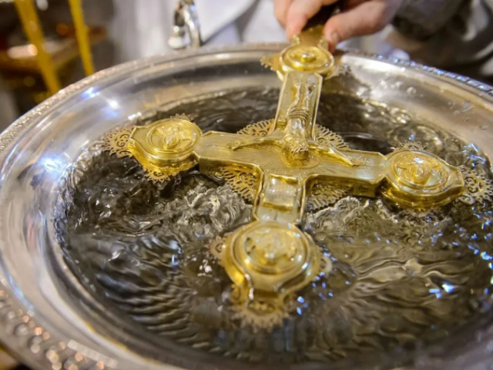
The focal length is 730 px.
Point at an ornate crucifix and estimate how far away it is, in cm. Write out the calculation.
Pixel: (287, 174)
Edges: (105, 146), (463, 183)
Size in pixels = sqrt((463 - 105)^2 + (183 - 146)^2) = 360 px
Real size ≈ 18.5 cm
Depth = focal length * real size / size in pixels = 730 * 18.5 / 360 = 37.5 cm
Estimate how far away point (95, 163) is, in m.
0.389
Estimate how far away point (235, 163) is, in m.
0.380
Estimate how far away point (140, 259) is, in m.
0.338
